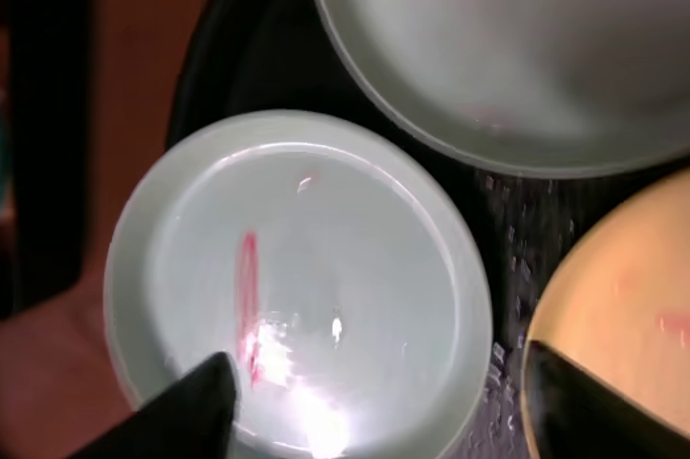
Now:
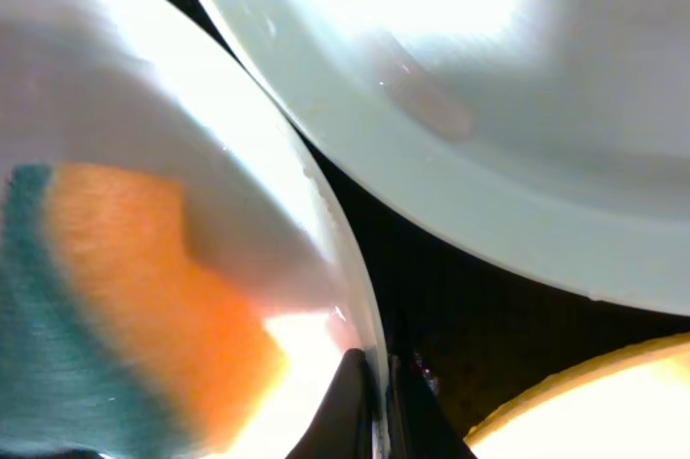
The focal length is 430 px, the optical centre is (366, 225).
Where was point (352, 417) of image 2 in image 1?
on the gripper
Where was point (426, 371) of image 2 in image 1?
on the gripper
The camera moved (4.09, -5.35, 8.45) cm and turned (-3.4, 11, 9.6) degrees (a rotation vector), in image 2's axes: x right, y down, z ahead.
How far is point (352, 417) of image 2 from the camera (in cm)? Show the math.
In image 1: it moves with the camera, so can't triangulate
Estimated depth ≈ 6.6 cm
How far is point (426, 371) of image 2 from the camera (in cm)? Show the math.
In image 1: it moves with the camera, so can't triangulate
Estimated depth ≈ 10.0 cm
